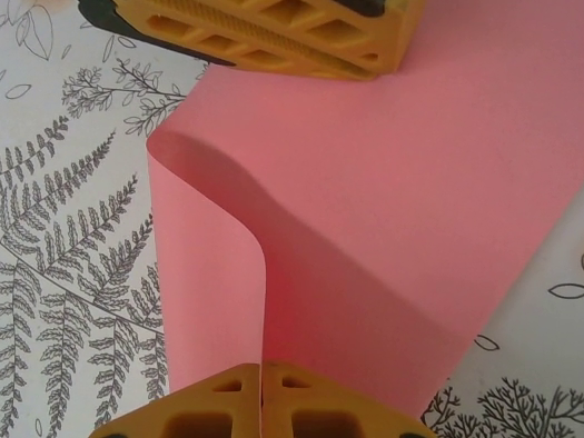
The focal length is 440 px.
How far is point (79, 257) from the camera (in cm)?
13.8
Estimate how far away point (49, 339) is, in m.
0.138
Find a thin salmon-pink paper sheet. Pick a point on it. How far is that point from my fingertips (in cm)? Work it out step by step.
Where the fingertips would meet: pixel (261, 385), depth: about 9.4 cm
Thin salmon-pink paper sheet: pixel (348, 226), depth: about 10.5 cm
Ahead = object depth - fingertip depth = 10.5 - 9.4 = 1.1 cm
Right of the fingertips: about 2.1 cm
Down from the fingertips: about -3.4 cm
Distance = sqrt(ahead^2 + right^2 + down^2) = sqrt(1.1^2 + 2.1^2 + (-3.4)^2) = 4.1 cm
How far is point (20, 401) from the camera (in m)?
0.138
